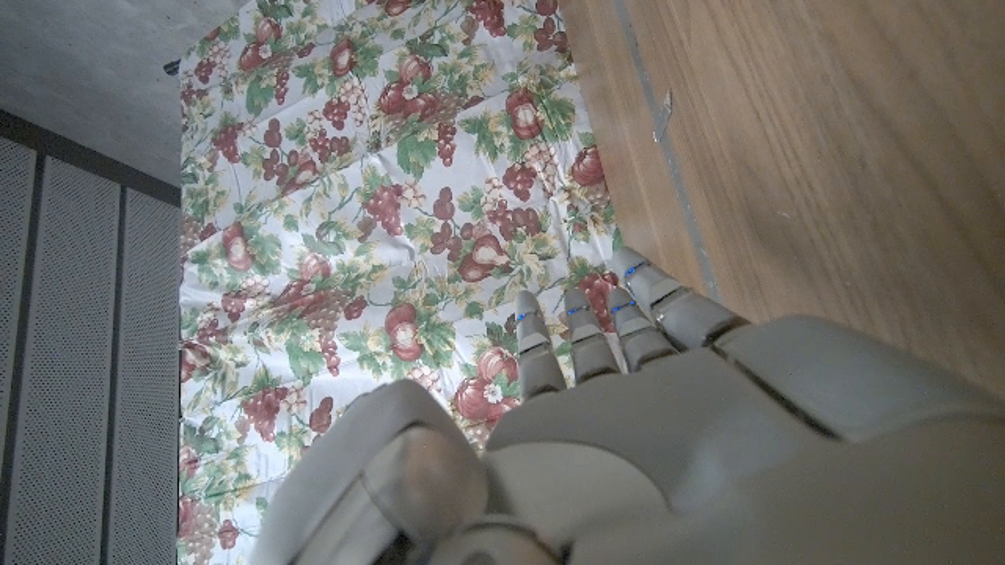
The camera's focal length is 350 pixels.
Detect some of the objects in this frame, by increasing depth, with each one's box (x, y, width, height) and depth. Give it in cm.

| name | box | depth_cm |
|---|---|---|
| brown wooden panel | [561, 2, 143, 285] | 38.0 |
| floral fruit tablecloth | [177, 0, 442, 563] | 65.9 |
| gray perforated metal panel | [108, 190, 73, 373] | 97.5 |

